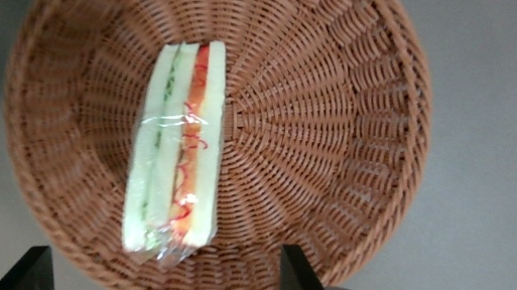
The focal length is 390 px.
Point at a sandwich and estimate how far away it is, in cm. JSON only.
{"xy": [176, 152], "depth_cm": 23.2}
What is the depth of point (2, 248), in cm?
35.0
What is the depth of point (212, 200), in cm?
22.0
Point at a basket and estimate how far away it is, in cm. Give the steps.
Position in the image: (335, 80)
Endpoints: (24, 194), (408, 21)
Size in the image = √((408 - 24)² + (194 - 21)²) = 421 px
Physical size ≈ 28.9 cm
Distance = focal length · physical size / size in the image = 390 · 28.9 / 421 = 26.8 cm
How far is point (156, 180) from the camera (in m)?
0.223
